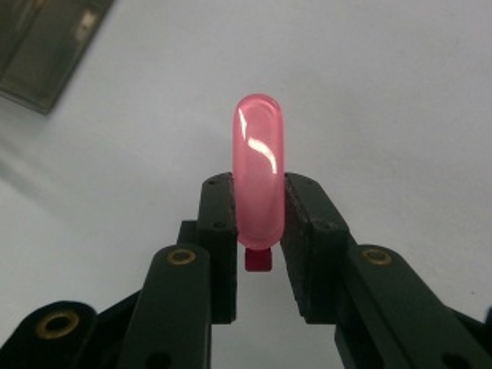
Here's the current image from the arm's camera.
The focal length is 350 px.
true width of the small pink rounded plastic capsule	12 millimetres
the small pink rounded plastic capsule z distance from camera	87 millimetres
